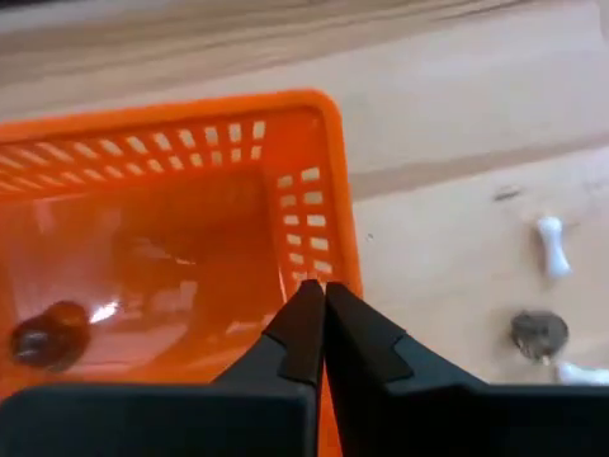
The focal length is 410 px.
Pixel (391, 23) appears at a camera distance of 6.6 in.
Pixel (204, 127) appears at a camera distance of 4.3 in.
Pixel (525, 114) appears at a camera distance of 7.1 in.
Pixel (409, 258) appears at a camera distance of 6.8 in.
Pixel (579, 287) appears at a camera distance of 7.4 in.
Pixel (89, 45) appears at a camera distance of 5.8 in.
